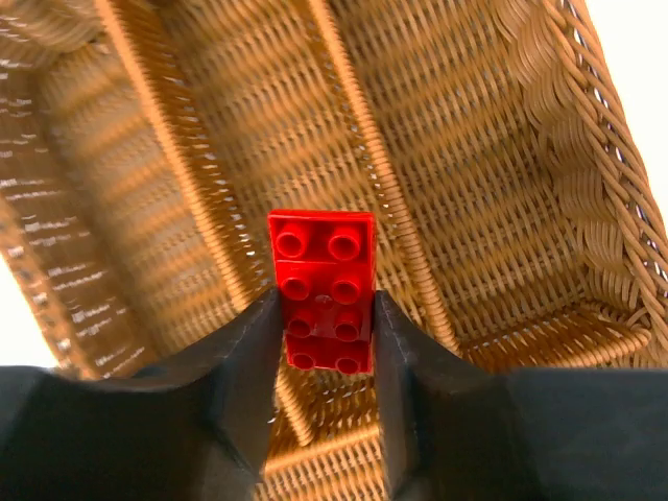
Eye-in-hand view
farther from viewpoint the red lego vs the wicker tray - The wicker tray
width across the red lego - 0.031m
